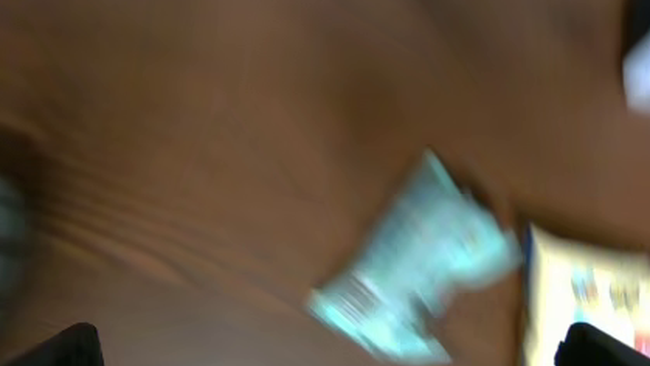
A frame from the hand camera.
Pixel (424, 10) sits 13 inches from the camera.
In camera coordinates, pixel (357, 149) has a depth of 12 inches.
Pixel (610, 135) is at a depth of 12 inches.
Pixel (553, 158) sits 12 inches from the camera.
Going straight from pixel (503, 50) to pixel (638, 45) covers 3 inches.
The estimated depth of pixel (290, 101) from the camera is 12 inches.
